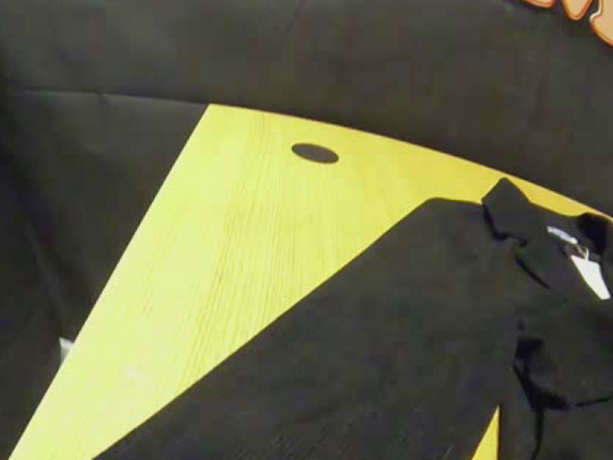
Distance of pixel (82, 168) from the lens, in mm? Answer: 677mm.
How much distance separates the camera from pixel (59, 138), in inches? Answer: That's 25.2in.
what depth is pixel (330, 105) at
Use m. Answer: Roughly 0.661m.
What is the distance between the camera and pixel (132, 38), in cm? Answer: It's roughly 58.1cm from the lens.
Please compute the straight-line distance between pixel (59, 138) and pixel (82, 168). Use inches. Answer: That's roughly 2.8in.
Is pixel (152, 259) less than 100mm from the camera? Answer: no
